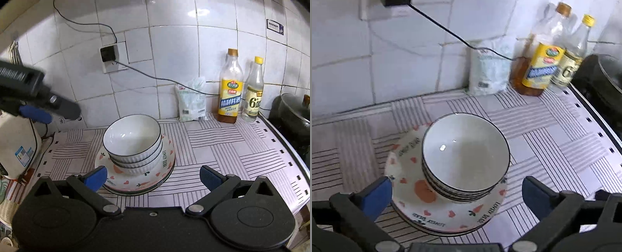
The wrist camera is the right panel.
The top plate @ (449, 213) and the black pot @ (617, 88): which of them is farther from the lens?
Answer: The black pot
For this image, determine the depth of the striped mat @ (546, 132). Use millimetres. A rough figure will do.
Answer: 530 mm
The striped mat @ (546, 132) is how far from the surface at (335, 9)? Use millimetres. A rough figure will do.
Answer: 497 mm
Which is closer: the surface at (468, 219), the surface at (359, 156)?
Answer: The surface at (468, 219)
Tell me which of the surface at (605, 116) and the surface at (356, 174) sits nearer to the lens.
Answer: The surface at (356, 174)
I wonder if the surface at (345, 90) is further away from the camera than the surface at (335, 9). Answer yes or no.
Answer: Yes
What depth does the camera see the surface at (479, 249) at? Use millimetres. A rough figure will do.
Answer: 61 mm
